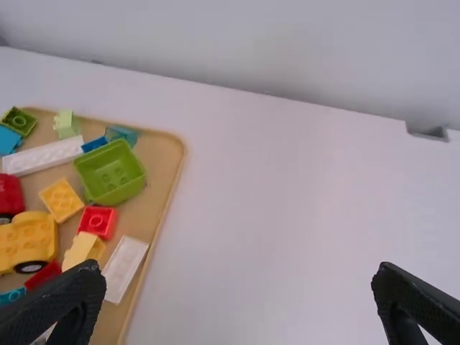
Still short of the tan tray @ 163,154 after the jaws advance 21 in straight ahead?

no

Where does the tan tray @ 163,154 sit, left or right, with respect to the gripper?

left

